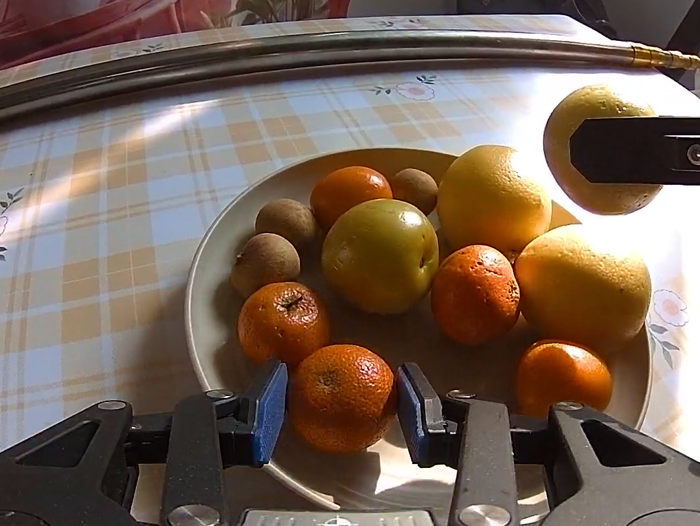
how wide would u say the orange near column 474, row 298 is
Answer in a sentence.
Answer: I'd estimate 35 mm.
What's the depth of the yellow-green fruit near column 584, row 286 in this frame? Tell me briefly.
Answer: About 171 mm.
